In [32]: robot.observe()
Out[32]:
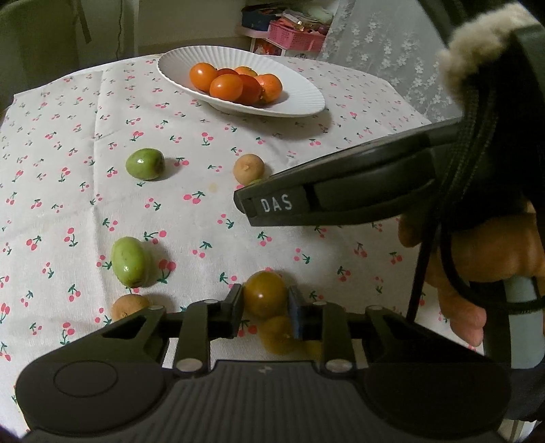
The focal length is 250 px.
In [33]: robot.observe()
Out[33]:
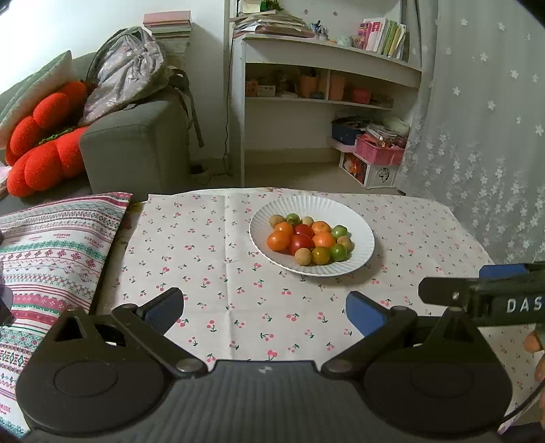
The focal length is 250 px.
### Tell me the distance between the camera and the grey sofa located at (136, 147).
roughly 0.464m

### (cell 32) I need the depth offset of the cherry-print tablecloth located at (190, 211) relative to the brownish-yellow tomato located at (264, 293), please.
roughly 0.053m

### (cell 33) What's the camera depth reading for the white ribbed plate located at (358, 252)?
roughly 0.388m

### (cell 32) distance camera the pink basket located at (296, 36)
roughly 0.904m

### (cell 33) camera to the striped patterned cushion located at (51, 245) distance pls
roughly 0.312m

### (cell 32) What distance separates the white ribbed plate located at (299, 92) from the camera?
roughly 0.303m

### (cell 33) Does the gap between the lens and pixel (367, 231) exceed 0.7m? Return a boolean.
false

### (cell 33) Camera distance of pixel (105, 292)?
roughly 0.339m

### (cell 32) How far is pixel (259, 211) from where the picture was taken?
roughly 0.107m

